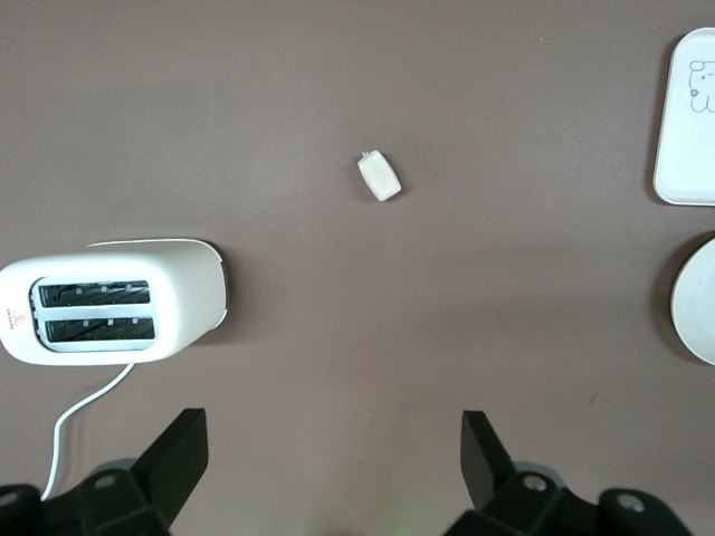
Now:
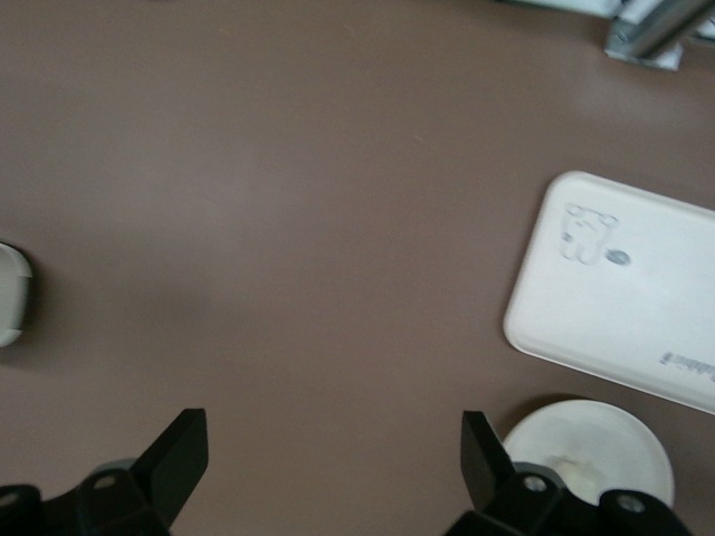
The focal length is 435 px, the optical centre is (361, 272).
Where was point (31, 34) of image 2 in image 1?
[156, 39]
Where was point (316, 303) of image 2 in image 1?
[484, 212]
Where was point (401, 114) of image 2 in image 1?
[521, 21]
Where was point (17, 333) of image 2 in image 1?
[226, 312]
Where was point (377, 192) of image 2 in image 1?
[515, 99]
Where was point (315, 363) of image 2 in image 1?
[495, 264]
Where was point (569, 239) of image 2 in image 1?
[696, 94]
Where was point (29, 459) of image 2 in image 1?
[266, 414]
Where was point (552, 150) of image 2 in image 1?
[668, 14]
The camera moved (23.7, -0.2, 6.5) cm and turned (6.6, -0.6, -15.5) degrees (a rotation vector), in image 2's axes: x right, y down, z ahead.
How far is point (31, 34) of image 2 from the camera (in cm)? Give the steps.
In image 1: (156, 39)
Lens distortion: small
With the camera's turn undone = (156, 39) rotated by (-6.6, 0.6, 15.5) degrees = (232, 58)
Shift in x = 232 - 31 = 201 px
Pixels from centre = 232 - 361 = -129 px
Depth = (focal length · move right - pixels from centre · move ahead) / shift = (435 · 23.7 - (-129) · 6.5) / 201 = (10309.5 - (-838.5)) / 201 = 11148 / 201 = 55.5 cm
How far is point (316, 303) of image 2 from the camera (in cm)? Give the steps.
In image 1: (484, 212)
Lens distortion: small
With the camera's turn undone = (484, 212) rotated by (-6.6, 0.6, 15.5) degrees = (493, 297)
Shift in x = 493 - 316 = 177 px
Pixels from centre = 493 - 361 = 132 px
Depth = (focal length · move right - pixels from centre · move ahead) / shift = (435 · 23.7 - 132 · 6.5) / 177 = (10309.5 - 858) / 177 = 9451.5 / 177 = 53.4 cm
